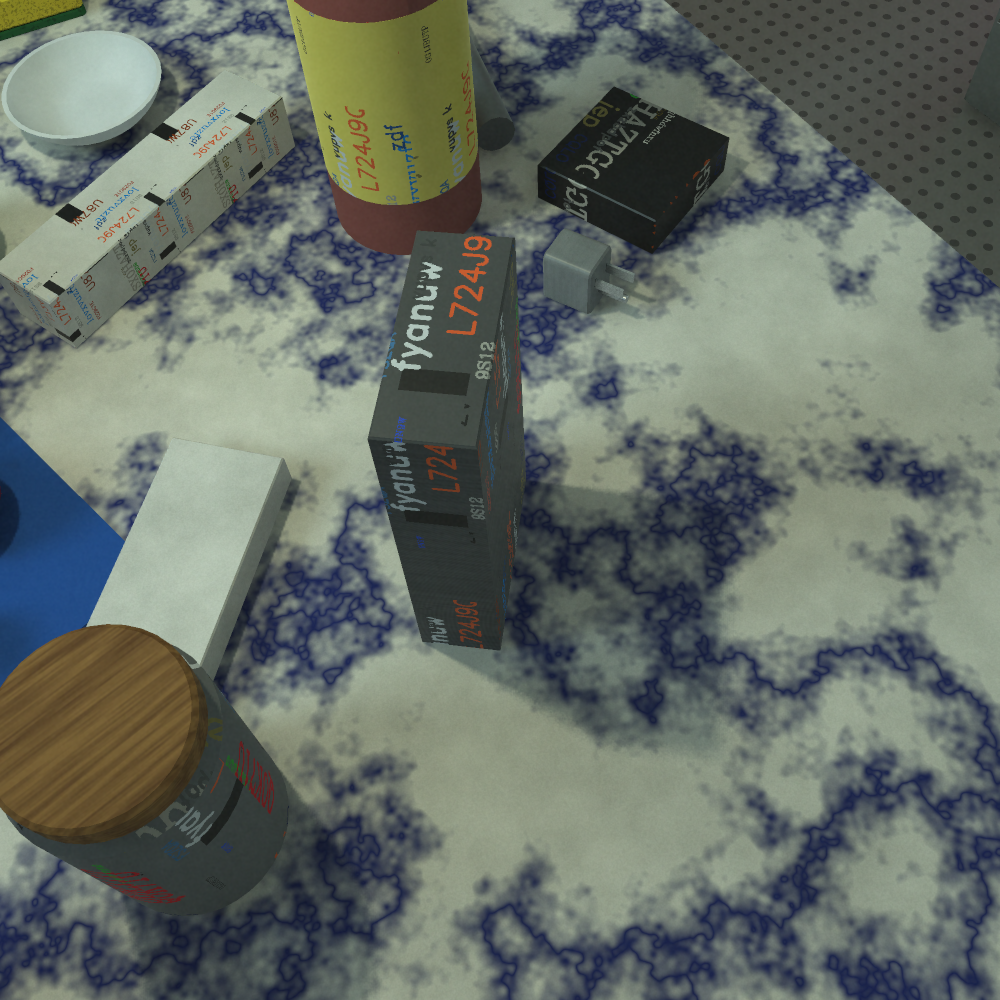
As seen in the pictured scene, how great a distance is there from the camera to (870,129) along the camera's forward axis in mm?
1857

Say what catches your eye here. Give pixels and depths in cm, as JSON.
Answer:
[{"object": "plug", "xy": [581, 272], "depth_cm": 58.6}]

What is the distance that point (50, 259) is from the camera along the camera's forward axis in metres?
0.600

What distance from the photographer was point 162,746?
360 mm

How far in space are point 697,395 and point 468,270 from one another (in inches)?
8.56

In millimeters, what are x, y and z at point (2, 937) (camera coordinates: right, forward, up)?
(-209, 462, -184)

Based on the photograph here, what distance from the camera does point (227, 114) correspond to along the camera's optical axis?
65.1 cm

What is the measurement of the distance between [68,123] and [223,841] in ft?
1.654

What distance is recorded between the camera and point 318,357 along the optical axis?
0.607 meters

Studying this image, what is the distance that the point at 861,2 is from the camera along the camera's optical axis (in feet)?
6.629

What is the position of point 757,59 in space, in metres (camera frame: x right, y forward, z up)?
(0.458, 1.956, 0.783)

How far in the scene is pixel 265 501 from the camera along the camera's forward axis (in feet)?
1.767

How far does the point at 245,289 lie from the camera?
2.081ft

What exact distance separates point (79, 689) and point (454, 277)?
0.636 feet

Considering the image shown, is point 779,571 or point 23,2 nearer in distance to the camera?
point 779,571

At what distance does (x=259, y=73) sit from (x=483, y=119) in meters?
0.171

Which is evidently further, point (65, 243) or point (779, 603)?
point (65, 243)

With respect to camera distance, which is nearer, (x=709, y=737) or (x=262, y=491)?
(x=709, y=737)
